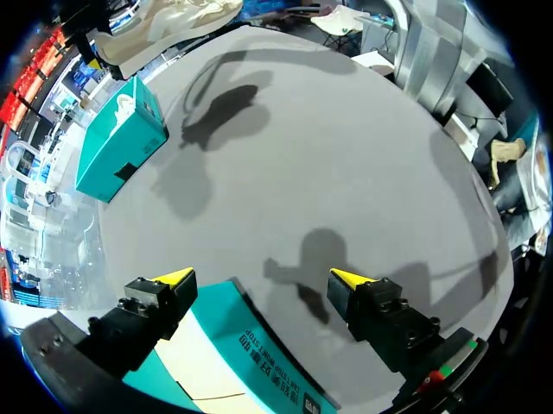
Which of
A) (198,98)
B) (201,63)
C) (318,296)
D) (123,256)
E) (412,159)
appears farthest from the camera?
(201,63)

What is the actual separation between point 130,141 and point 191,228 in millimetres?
288

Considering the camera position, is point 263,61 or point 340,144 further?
point 263,61

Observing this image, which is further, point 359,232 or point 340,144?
point 340,144

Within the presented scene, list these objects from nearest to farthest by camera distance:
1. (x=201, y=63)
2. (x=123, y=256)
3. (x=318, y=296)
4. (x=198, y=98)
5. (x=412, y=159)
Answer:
1. (x=318, y=296)
2. (x=412, y=159)
3. (x=123, y=256)
4. (x=198, y=98)
5. (x=201, y=63)

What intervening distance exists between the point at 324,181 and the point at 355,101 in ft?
0.766

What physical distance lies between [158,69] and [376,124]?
199.5 centimetres

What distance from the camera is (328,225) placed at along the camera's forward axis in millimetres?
285

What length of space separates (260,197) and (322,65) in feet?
1.434

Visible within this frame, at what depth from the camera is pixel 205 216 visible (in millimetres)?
331

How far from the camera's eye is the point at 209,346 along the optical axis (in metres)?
0.136

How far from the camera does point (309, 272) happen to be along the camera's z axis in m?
0.271

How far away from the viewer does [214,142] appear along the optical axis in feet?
1.241

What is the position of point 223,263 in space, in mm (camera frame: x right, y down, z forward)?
(-82, 99, 299)

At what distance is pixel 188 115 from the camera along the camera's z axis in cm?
43.2

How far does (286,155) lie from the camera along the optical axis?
0.335m

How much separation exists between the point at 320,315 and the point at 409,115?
48.3 cm

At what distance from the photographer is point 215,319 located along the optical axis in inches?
6.86

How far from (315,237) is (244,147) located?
22.4 centimetres

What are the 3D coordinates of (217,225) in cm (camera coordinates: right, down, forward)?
(-9.7, 3.4, 32.1)

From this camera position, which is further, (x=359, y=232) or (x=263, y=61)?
(x=263, y=61)

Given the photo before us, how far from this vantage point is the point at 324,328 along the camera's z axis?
0.782 ft

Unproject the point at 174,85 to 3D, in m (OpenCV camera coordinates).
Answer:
(-0.375, -0.469, 0.521)
